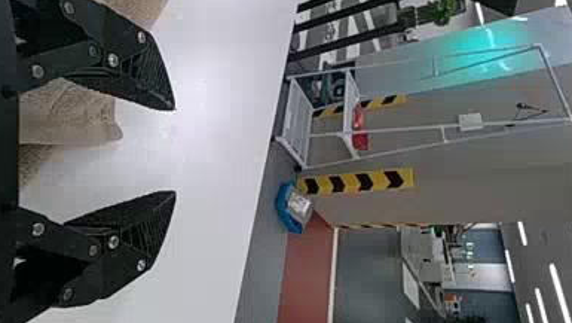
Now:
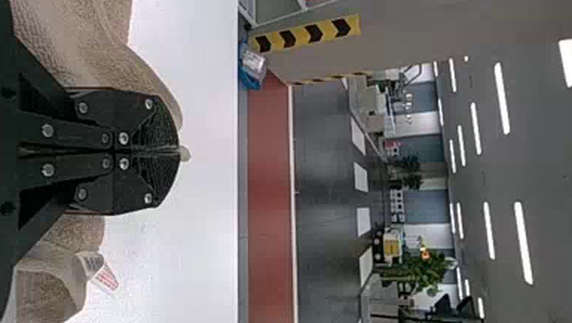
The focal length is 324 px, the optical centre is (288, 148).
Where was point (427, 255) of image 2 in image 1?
out of view
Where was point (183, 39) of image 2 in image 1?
[150, 298]
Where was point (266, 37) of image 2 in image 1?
[315, 180]
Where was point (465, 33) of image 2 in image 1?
[537, 198]
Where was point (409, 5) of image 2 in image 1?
[468, 164]
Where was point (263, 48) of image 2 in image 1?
[311, 190]
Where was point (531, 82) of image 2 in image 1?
out of view
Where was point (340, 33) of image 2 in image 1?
[393, 185]
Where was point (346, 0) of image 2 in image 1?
[400, 154]
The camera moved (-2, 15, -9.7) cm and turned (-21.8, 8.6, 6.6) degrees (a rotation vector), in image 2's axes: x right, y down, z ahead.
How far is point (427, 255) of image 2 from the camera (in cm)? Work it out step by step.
Match in image 1: out of view, so can't triangulate
Estimated depth ≈ 827.4 cm
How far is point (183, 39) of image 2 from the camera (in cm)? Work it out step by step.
Match in image 1: (150, 298)
Lens distortion: small
Corrected for the turn = (150, 298) rotated by (21.8, -8.6, -6.6) degrees = (118, 187)
Shift in y = 187 − 39 = 148 px
Pixels from centre = 187 − 148 = 39 px
Depth = (focal length × move down − pixels from centre × move ahead) ÷ shift = (324 × 15 − 39 × (-9.7)) ÷ 148 = (4860 − (-378.3)) ÷ 148 = 5238.3 ÷ 148 = 35.4 cm
